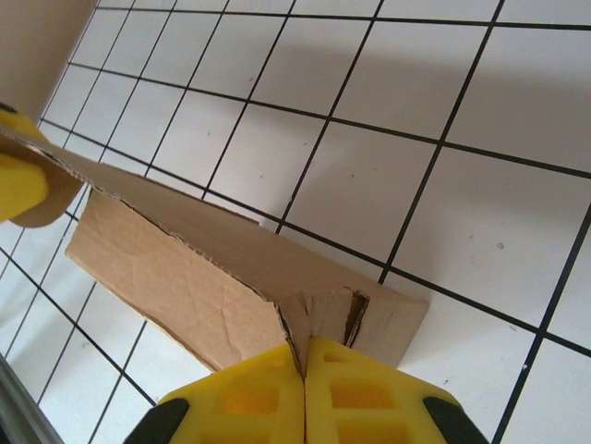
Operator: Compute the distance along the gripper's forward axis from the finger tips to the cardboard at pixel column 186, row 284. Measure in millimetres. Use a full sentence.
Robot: In the pointing direction, the distance still to close between the jaws and the cardboard at pixel column 186, row 284 is 64 mm.
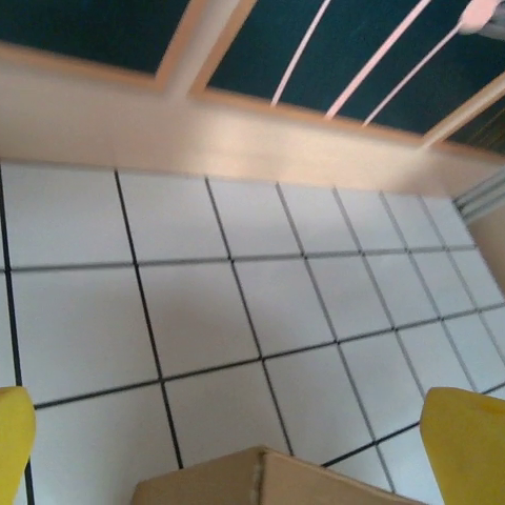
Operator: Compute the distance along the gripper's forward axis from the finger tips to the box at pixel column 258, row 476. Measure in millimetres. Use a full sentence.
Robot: In the pointing direction, the distance still to close between the jaws and the box at pixel column 258, row 476 is 42 mm.
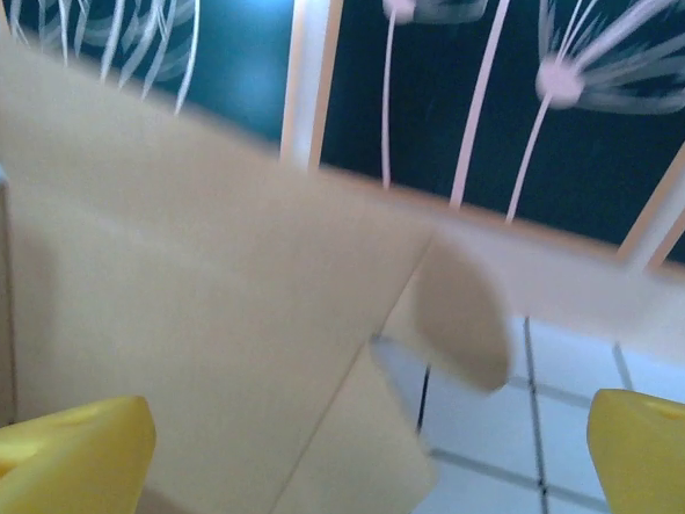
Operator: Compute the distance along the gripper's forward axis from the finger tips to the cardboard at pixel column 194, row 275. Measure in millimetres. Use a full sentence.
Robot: In the pointing direction, the distance still to close between the jaws and the cardboard at pixel column 194, row 275 is 69 mm.
